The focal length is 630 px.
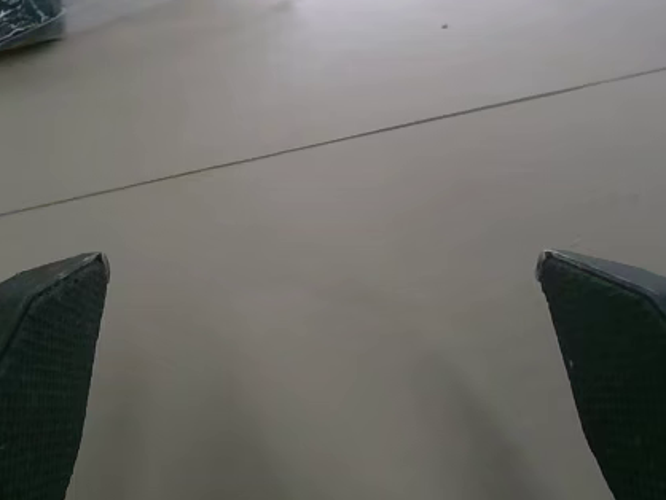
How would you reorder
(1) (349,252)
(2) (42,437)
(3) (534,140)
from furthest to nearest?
(3) (534,140) → (1) (349,252) → (2) (42,437)

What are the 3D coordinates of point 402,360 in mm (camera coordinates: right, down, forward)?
(16, 26, 151)

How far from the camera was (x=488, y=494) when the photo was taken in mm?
122

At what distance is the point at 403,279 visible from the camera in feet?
0.582

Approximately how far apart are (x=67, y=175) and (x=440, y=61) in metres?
0.181

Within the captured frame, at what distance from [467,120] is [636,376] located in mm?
192

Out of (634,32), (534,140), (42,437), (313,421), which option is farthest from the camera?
(634,32)

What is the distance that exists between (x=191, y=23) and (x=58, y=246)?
7.33 inches

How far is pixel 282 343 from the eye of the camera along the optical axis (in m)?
0.153

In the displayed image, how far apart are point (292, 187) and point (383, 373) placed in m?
0.085

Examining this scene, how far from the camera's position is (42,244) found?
0.586 feet

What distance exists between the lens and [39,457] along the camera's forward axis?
6.9cm

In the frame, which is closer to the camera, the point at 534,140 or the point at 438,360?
the point at 438,360

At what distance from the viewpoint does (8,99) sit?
250mm

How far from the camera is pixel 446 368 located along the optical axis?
0.149 meters

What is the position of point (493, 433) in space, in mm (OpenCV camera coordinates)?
(33, 38, 133)

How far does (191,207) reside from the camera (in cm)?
19.8

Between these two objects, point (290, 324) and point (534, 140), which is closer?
point (290, 324)

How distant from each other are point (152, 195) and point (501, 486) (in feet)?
0.448

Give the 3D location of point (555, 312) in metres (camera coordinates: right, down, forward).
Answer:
(0.035, 0.010, 0.103)

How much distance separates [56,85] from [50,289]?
8.55 inches

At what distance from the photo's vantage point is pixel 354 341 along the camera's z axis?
0.513ft

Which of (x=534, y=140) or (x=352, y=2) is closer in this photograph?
(x=534, y=140)
